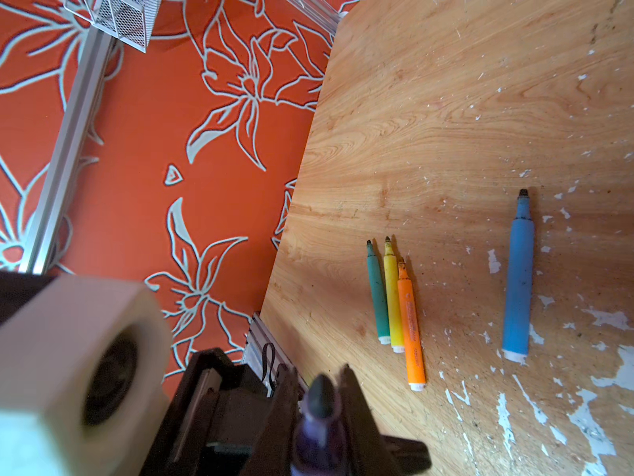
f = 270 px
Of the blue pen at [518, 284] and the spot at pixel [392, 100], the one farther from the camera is the spot at pixel [392, 100].
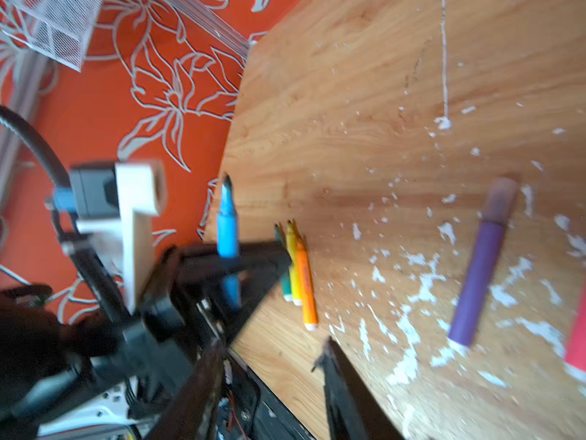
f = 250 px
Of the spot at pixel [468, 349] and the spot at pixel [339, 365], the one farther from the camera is the spot at pixel [468, 349].
